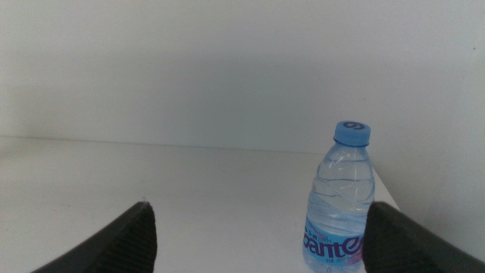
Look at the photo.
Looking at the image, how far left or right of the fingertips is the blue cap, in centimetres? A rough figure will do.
In the left-right direction, the blue cap is displaced from the claw by 9 cm to the right.
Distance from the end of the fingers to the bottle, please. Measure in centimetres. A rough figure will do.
From the end effector fingertips to the bottle it is 23 cm.
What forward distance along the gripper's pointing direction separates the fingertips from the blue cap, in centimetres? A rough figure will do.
For the fingertips to be even with the blue cap, the arm must advance 19 cm.
